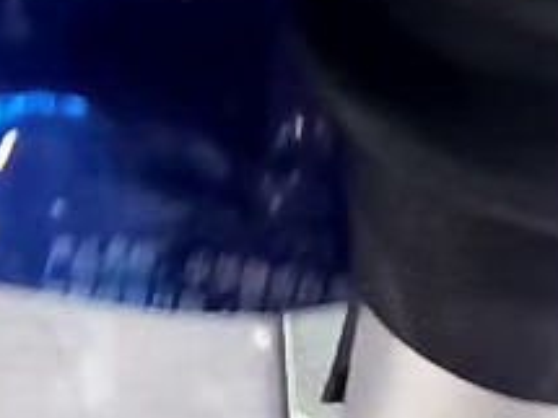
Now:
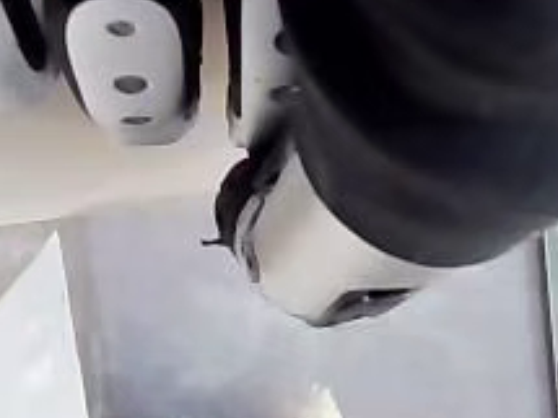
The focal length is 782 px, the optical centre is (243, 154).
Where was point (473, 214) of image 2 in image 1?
on the gripper
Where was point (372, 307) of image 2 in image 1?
on the gripper
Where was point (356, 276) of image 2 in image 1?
on the gripper
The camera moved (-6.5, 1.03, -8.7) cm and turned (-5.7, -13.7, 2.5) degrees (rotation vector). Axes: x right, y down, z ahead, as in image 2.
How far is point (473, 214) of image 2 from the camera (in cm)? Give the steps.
Same point in image 1: it moves with the camera, so can't triangulate
Estimated depth ≈ 7.7 cm
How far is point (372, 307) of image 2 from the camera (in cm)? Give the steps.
Same point in image 1: it moves with the camera, so can't triangulate
Estimated depth ≈ 11.3 cm
